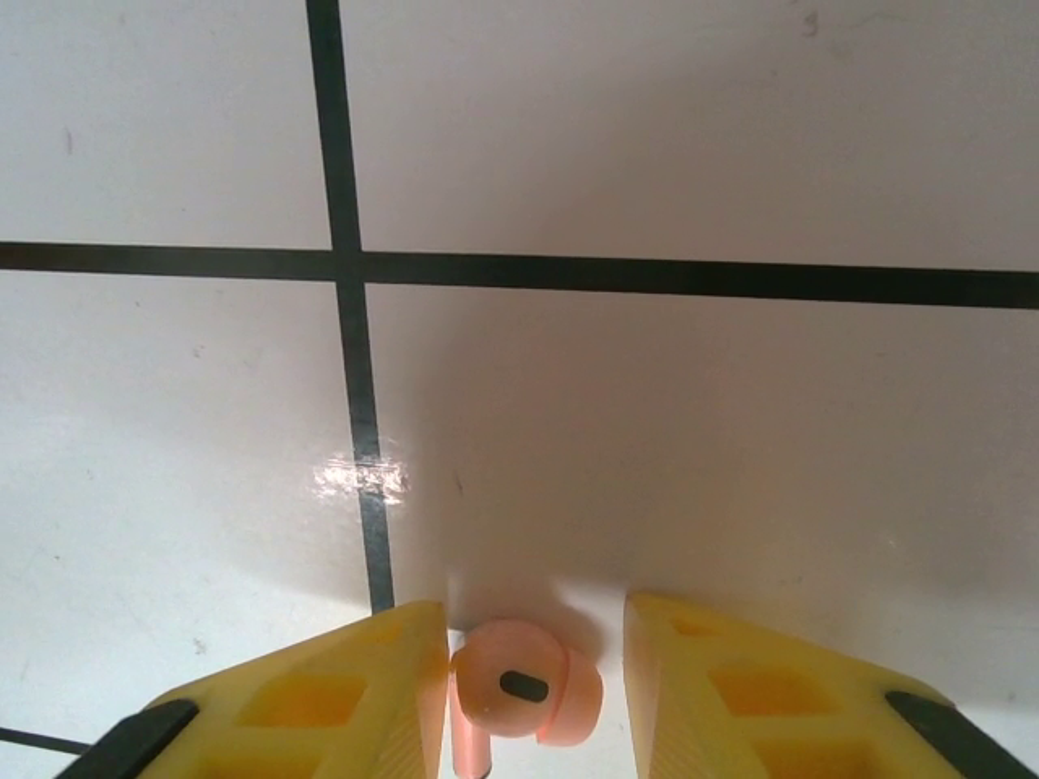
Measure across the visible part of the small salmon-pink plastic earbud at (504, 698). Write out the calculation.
Actual size ≈ 2.2 cm
Endpoints: (452, 701), (601, 694)
Size in pixels = √((601 - 452)² + (701 - 694)²) = 149 px
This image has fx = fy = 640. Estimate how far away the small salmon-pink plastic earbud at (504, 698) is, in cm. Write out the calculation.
Distance from the camera = focal length · actual size / size in pixels = 640 · 2.2 / 149 = 9.4 cm
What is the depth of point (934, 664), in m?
0.085
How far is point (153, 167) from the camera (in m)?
0.081
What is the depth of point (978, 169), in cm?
6.4
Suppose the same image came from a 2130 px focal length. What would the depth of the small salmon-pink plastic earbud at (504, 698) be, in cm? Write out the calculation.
Distance from the camera = focal length · actual size / size in pixels = 2130 · 2.2 / 149 = 31.4 cm
